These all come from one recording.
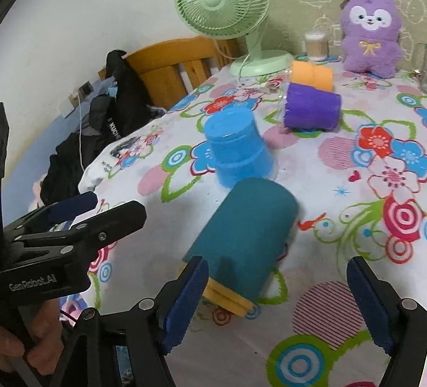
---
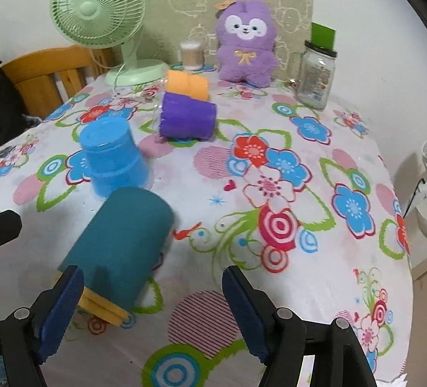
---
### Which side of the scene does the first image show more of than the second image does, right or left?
left

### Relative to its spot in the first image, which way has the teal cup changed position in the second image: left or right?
left

